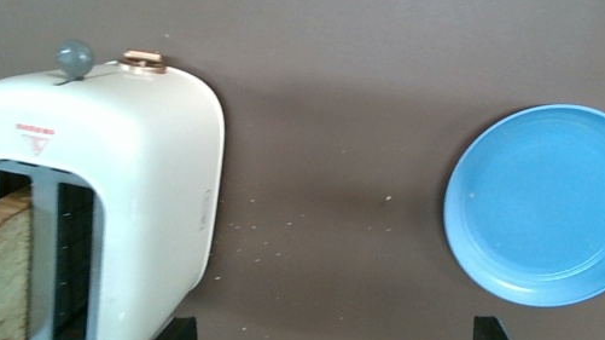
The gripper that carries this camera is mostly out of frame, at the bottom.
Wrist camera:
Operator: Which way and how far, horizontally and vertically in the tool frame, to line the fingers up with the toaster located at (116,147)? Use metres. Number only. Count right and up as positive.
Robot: (-0.145, 0.052)
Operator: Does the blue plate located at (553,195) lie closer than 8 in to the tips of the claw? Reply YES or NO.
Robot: NO.
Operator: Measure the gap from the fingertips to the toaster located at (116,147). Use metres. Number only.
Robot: 0.201
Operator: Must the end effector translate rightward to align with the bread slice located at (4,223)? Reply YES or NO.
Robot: NO.
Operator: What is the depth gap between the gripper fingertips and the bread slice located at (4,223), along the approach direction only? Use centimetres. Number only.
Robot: 12.2
